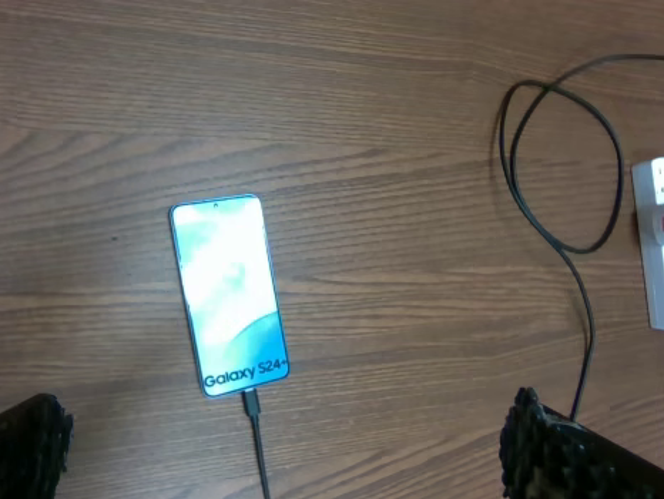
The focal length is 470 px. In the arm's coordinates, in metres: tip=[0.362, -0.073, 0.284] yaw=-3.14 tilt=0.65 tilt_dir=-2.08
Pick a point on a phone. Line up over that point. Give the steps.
Phone: pixel (220, 225)
Where the gripper would land: (161, 333)
Offset right in the image ≈ 0.042 m
Offset up in the image ≈ 0.087 m
Image right, in the arm's axes = (cos(yaw), sin(yaw)) = (cos(-3.14), sin(-3.14)) = (-1.000, -0.002)
Image up, in the arm's axes = (-sin(yaw), cos(yaw)) = (0.002, -1.000)
Move = offset right × image right + offset up × image up = 0.042 × (-1.000, -0.002) + 0.087 × (0.002, -1.000) = (-0.042, -0.087) m
Target = tip + move = (0.362, -0.073) + (-0.042, -0.087) = (0.320, -0.160) m
Distance to move = √((-0.042)² + (-0.087)²) = 0.097 m
Already lined up (within 0.02 m)? 0.097 ≥ 0.02, so no
